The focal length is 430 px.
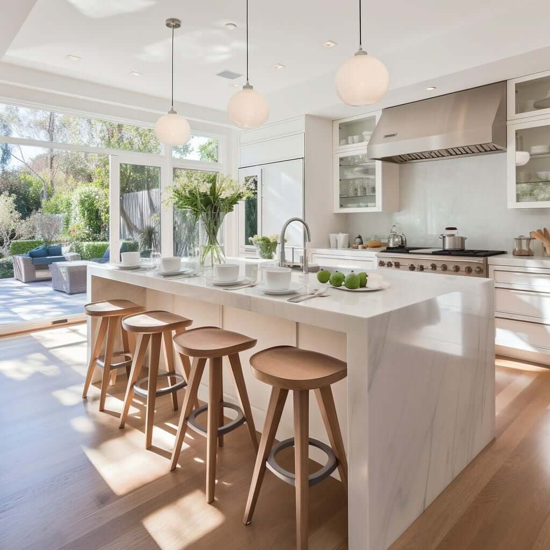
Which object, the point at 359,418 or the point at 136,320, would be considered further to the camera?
the point at 136,320

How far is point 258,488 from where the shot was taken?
5.47 ft

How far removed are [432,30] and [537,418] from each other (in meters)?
3.04

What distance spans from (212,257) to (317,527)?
1529 millimetres

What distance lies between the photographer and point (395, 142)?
4258mm

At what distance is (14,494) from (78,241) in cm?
358

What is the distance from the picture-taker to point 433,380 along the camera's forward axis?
5.79ft

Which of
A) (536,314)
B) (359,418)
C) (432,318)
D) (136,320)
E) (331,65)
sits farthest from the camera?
(331,65)

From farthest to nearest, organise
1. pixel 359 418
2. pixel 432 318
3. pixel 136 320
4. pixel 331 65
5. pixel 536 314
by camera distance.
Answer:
1. pixel 331 65
2. pixel 536 314
3. pixel 136 320
4. pixel 432 318
5. pixel 359 418

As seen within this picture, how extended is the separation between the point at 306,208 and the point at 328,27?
199cm

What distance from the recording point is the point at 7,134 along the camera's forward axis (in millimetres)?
4352

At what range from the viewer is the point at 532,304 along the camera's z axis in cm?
349

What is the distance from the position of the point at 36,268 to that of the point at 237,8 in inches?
134

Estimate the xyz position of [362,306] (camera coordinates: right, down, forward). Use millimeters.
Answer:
(323, 116, 1587)

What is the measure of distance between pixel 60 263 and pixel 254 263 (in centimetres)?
301

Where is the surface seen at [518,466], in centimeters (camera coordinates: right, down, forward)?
(118, 93, 207)

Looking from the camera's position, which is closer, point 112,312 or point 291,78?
point 112,312

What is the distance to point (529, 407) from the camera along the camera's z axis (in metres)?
2.76

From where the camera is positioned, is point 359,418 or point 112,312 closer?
point 359,418

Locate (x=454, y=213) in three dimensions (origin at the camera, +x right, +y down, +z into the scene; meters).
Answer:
(1.88, -0.64, 4.48)

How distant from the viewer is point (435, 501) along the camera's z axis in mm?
1816

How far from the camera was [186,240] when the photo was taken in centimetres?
588

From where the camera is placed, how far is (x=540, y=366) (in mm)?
3549
